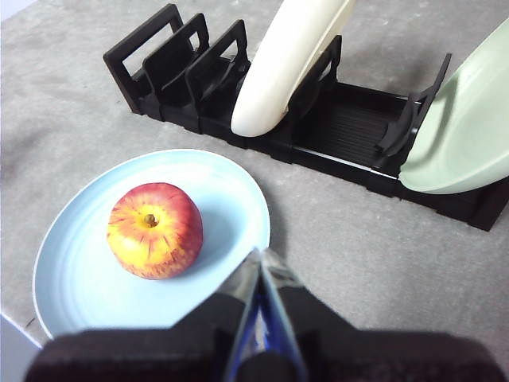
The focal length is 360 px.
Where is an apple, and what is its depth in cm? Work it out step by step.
Position in the image: (154, 236)
Edge pixels: (107, 231), (202, 231)
Span in pixels = 202 − 107 = 95 px
Actual span ≈ 6.6 cm
Distance from the camera = focal length × actual span / span in pixels = 360 × 6.6 / 95 = 25.0 cm
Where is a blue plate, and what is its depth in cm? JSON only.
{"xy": [83, 290], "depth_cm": 29.8}
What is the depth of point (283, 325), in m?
0.085
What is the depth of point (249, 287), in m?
0.100
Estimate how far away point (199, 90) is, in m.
0.374
